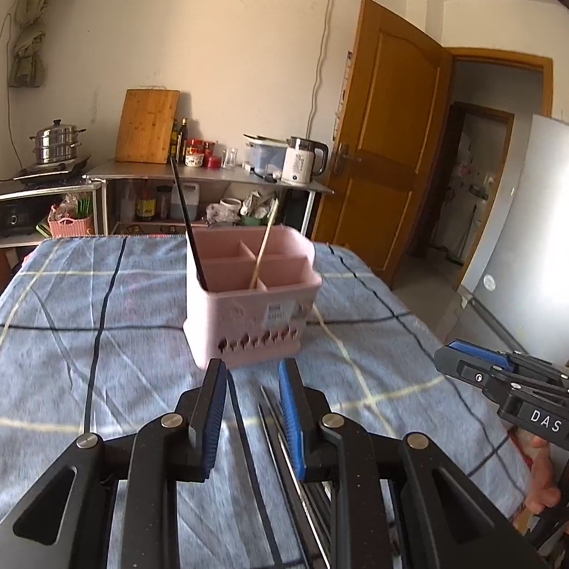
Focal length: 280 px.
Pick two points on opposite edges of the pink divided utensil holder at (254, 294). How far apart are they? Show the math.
Physical size ≈ 17.4 cm
Opposite edges: (251, 363), (253, 227)
Size in the image = √((253 − 251)² + (363 − 227)²) = 136 px
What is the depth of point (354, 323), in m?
0.453
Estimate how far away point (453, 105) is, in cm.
198.1
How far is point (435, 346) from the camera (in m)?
0.422
